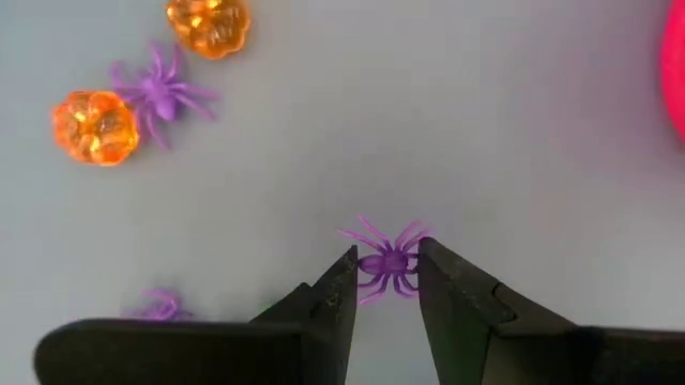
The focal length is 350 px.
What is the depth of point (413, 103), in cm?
11.8
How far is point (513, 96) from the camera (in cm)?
11.9
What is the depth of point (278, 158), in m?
0.120
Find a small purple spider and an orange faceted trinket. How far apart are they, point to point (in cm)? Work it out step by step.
Small purple spider: pixel (161, 91), depth ≈ 11.0 cm
Orange faceted trinket: pixel (93, 121), depth ≈ 10.7 cm
Gap in the image plane ≈ 2.2 cm
Depth gap = 11.0 − 10.7 = 0.3 cm
Distance = √(gap in the image plane² + depth gap²) = √(2.2² + 0.3²) = 2.2 cm
